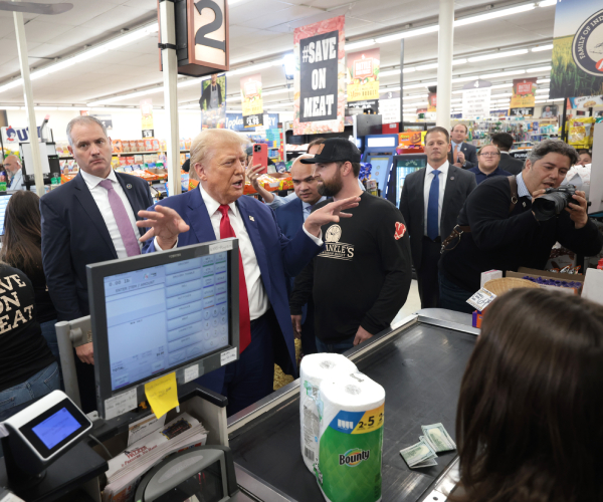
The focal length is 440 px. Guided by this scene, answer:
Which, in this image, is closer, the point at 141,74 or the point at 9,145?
the point at 9,145

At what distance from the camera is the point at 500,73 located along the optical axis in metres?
16.4

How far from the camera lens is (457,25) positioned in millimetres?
9344

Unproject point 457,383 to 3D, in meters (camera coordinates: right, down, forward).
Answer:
(0.55, 0.47, 1.54)

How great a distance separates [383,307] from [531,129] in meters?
12.6

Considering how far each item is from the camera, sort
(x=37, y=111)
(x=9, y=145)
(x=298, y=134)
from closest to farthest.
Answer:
(x=298, y=134), (x=9, y=145), (x=37, y=111)

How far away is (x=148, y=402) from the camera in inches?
38.5

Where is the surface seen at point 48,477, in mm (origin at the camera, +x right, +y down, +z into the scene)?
(-455, 408, 786)

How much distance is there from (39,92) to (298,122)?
15391mm

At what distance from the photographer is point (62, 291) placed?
228 centimetres

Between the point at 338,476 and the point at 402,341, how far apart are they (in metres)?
1.01

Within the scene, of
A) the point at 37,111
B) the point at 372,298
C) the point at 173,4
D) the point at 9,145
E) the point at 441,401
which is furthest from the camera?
the point at 37,111

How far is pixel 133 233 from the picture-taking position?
2564mm

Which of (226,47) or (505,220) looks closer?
(505,220)

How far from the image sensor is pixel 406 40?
35.5ft

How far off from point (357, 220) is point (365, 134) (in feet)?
15.6

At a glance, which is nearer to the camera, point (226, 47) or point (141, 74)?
point (226, 47)

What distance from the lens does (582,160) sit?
690cm

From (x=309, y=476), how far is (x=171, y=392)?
0.43 metres

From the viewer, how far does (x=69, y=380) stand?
3.45ft

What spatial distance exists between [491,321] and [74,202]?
230 cm

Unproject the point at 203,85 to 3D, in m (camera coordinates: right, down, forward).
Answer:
(-1.71, -2.88, 7.61)

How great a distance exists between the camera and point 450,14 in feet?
23.8
